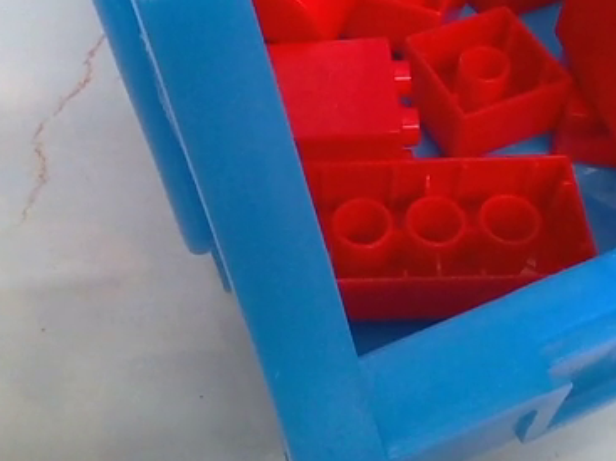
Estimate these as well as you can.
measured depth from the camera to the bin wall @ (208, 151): 6.9cm
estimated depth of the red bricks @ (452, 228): 14.6cm
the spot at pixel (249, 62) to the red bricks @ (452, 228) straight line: 9.1cm
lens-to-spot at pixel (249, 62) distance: 6.5cm
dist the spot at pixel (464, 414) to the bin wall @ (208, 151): 5.4cm
